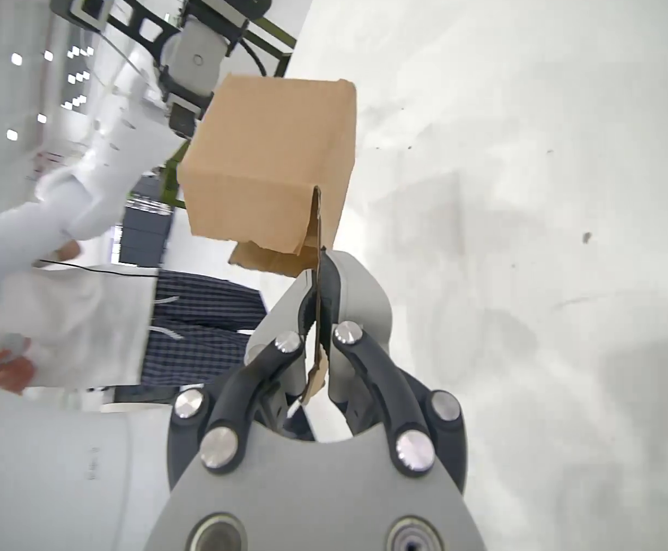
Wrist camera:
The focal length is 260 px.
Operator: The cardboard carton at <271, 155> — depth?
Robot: 12.3 centimetres
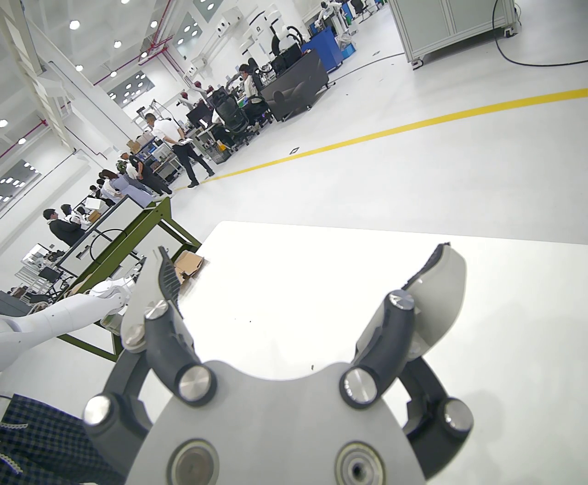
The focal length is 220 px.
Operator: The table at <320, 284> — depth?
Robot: 40.7 centimetres
